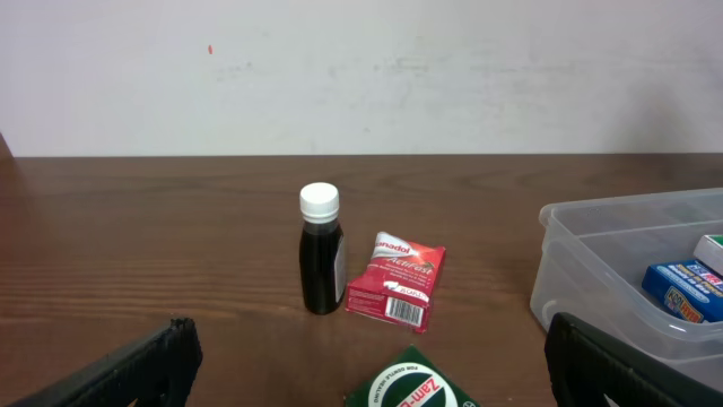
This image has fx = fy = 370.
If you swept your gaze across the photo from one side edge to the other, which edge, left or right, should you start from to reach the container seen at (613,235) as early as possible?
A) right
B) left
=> A
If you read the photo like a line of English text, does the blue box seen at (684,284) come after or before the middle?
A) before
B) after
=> B
